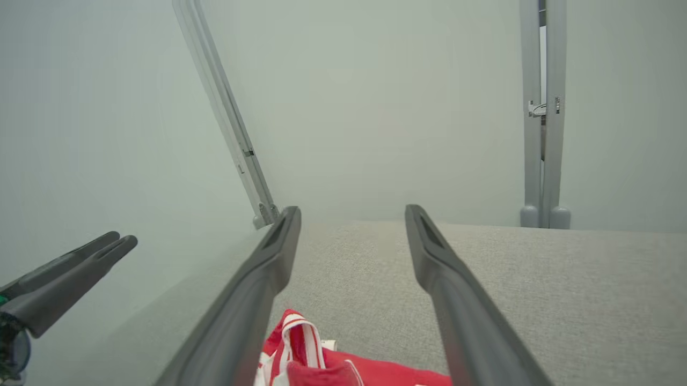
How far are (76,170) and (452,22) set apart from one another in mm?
964

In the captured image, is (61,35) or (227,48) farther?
(227,48)

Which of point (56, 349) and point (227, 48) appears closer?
point (56, 349)

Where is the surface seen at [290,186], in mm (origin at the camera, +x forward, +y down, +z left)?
(1111, -24, 222)

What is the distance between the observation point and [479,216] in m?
0.758

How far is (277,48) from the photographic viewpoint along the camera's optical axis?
0.853 m

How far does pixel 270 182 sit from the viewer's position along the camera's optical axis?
3.818 ft

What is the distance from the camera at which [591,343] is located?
0.210 metres

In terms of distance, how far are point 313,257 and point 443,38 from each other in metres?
0.581

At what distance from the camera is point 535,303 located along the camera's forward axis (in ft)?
0.852

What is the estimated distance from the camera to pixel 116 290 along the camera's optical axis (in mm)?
687

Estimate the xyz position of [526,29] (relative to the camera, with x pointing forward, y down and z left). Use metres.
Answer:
(0.537, -0.342, -0.383)

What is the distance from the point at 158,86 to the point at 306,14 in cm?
49.6

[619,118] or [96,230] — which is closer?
[619,118]

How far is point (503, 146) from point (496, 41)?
24.0 centimetres

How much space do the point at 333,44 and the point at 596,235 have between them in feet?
2.417

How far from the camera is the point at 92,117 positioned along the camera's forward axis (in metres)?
0.651

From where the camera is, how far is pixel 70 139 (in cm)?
61.2

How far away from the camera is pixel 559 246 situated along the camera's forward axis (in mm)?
331

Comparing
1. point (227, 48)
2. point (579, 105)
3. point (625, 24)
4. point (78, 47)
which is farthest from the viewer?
point (227, 48)

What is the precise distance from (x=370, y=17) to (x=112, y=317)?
1.033 m

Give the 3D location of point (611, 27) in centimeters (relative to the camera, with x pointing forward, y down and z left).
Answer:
(46.4, -31.2, -50.3)

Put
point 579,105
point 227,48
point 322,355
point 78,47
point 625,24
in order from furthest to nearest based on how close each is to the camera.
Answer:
point 227,48
point 78,47
point 579,105
point 625,24
point 322,355
